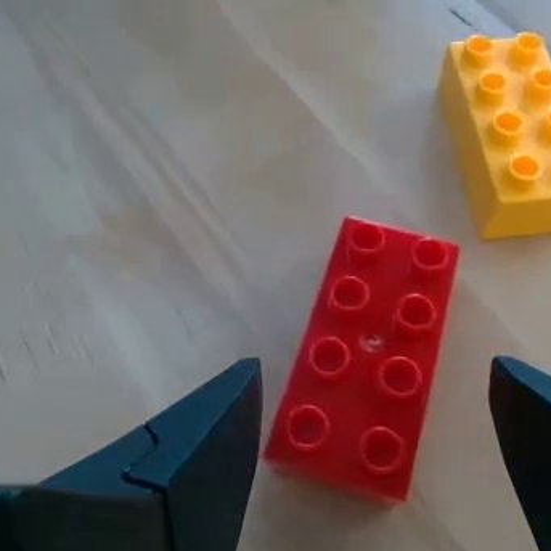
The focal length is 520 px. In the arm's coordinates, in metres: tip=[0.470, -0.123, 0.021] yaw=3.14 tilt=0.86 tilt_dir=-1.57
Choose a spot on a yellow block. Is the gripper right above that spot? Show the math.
Yellow block: pixel (522, 111)
Where the gripper would land: (380, 389)
Offset right in the image ≈ 0.046 m
Offset up in the image ≈ 0.085 m
Image right, in the arm's axes = (cos(yaw), sin(yaw)) = (cos(3.14), sin(3.14)) = (-1.000, 0.002)
Image up, in the arm's axes = (-sin(yaw), cos(yaw)) = (-0.002, -1.000)
Move = offset right * image right + offset up * image up = 0.046 * (-1.000, 0.002) + 0.085 * (-0.002, -1.000) = (-0.046, -0.085) m
Goal = tip + move = (0.470, -0.123) + (-0.046, -0.085) = (0.424, -0.208) m
Length of the move = sqrt((-0.046)^2 + (-0.085)^2) = 0.097 m
Lined up (within 0.02 m)? 0.097 >= 0.02, so no
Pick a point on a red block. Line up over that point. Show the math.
Red block: pixel (368, 357)
Where the gripper would land: (380, 389)
Offset right in the image ≈ -0.002 m
Offset up in the image ≈ 0.007 m
Image right, in the arm's axes = (cos(yaw), sin(yaw)) = (cos(3.14), sin(3.14)) = (-1.000, 0.002)
Image up, in the arm's axes = (-sin(yaw), cos(yaw)) = (-0.002, -1.000)
Move = offset right * image right + offset up * image up = -0.002 * (-1.000, 0.002) + 0.007 * (-0.002, -1.000) = (0.002, -0.007) m
Goal = tip + move = (0.470, -0.123) + (0.002, -0.007) = (0.472, -0.130) m
Length of the move = sqrt(0.002^2 + (-0.007)^2) = 0.007 m
Already lined up (within 0.02 m)? 0.007 < 0.02, so yes
